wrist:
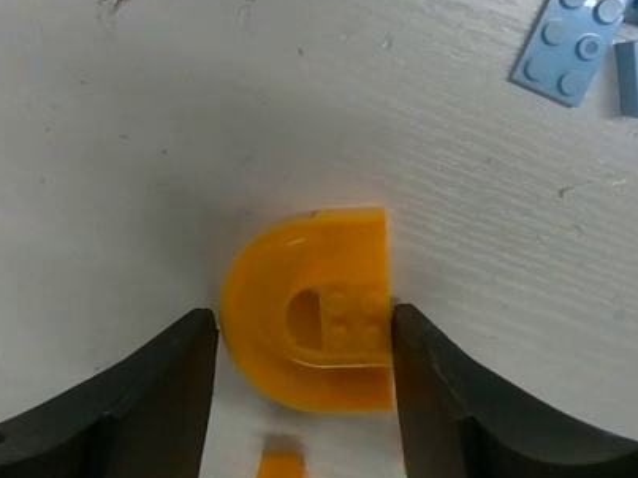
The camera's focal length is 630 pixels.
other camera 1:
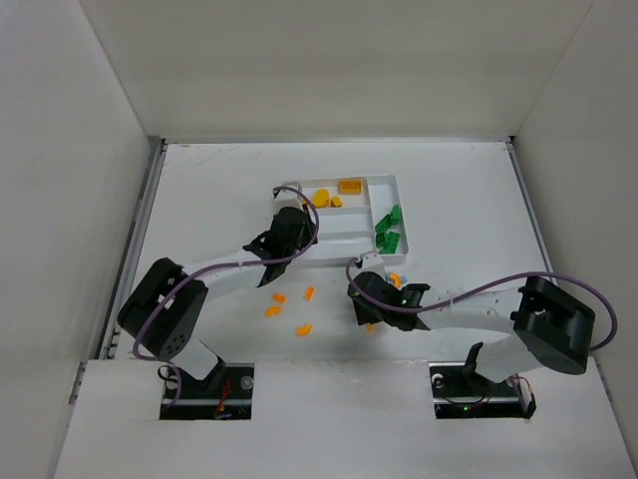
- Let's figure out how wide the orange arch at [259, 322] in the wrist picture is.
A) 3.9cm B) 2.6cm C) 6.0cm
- A
